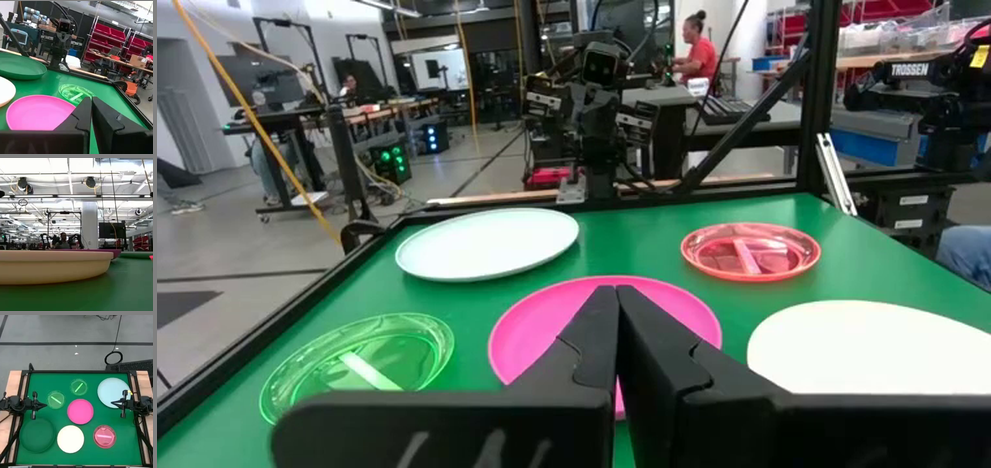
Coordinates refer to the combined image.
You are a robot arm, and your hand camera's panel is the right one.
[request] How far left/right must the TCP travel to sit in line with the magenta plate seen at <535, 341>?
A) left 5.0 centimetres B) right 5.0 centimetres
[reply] A
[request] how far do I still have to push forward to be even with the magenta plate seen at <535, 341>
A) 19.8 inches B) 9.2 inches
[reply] B
